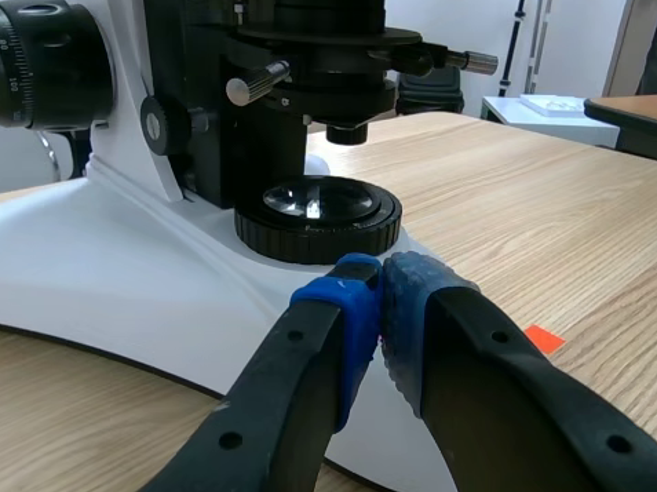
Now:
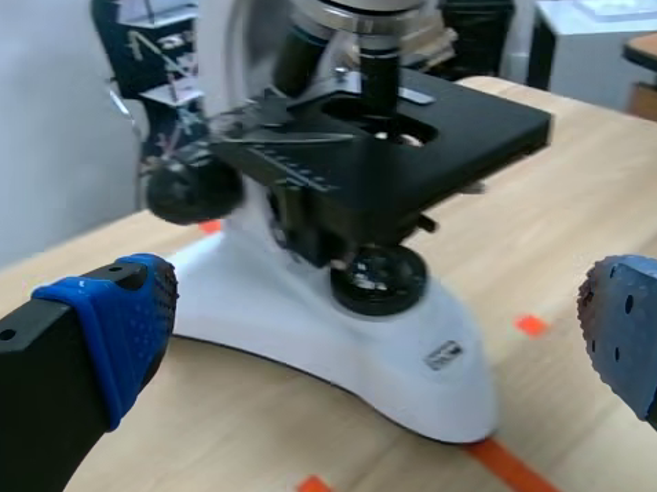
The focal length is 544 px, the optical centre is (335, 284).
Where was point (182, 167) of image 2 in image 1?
[7, 21]
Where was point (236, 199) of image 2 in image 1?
[102, 103]
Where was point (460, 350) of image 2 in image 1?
hidden
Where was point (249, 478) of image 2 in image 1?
out of view
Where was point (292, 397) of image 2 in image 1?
[159, 426]
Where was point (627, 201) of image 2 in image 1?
[628, 218]
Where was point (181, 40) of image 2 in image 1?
hidden
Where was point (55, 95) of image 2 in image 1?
out of view
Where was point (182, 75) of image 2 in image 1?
hidden
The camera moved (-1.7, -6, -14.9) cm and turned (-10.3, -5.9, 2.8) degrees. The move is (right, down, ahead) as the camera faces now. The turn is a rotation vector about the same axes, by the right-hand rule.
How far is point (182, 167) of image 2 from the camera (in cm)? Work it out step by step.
In image 1: (7, 21)
Lens distortion: small
With the camera's turn undone = (7, 21) rotated by (10.3, 5.9, -2.8) degrees = (34, -75)
Shift in y = -75 − 167 = -242 px
Pixels from centre = -75 − 284 = -359 px
Depth = (focal length × move down − pixels from centre × move ahead) / shift = (544 × (-6) − (-359) × (-14.9)) / (-242) = (-3264 − 5349.1) / (-242) = -8613.1 / (-242) = 35.6 cm
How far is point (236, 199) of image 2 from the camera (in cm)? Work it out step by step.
In image 1: (102, 103)
Lens distortion: small
With the camera's turn undone = (102, 103) rotated by (10.3, 5.9, -2.8) degrees = (140, 7)
Shift in y = 7 − 199 = -192 px
Pixels from centre = 7 − 284 = -277 px
Depth = (focal length × move down − pixels from centre × move ahead) / shift = (544 × (-6) − (-277) × (-14.9)) / (-192) = (-3264 − 4127.3) / (-192) = -7391.3 / (-192) = 38.5 cm
